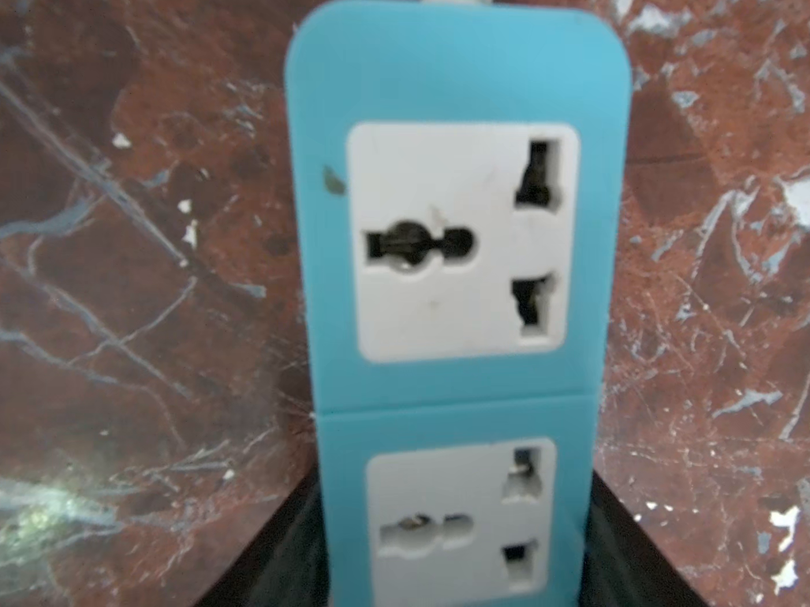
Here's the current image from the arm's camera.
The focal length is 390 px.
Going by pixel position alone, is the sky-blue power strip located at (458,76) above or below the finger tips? Above
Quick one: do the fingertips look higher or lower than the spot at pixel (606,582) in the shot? Higher
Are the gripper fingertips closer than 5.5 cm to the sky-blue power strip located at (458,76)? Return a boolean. False
